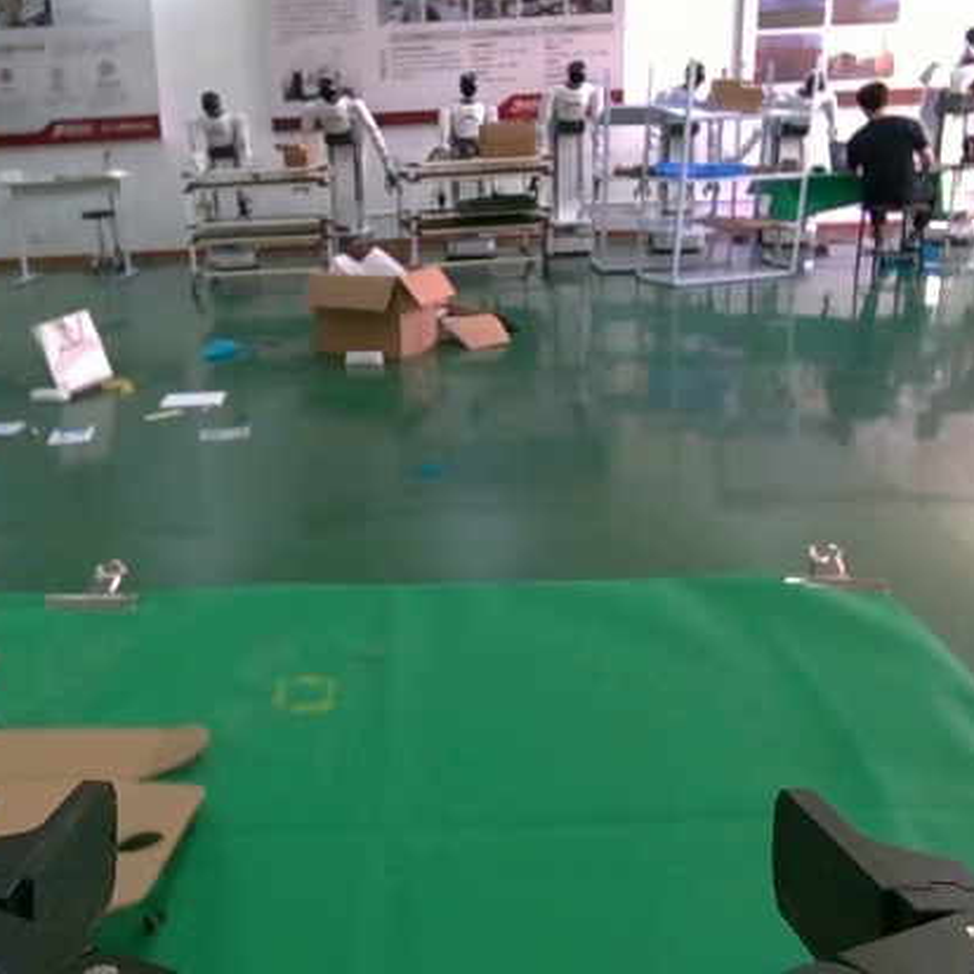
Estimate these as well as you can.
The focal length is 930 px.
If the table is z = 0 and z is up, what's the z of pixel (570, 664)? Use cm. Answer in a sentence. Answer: It's 0.0 centimetres up.
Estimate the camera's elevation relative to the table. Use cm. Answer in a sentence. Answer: The camera is at 35.9 centimetres.
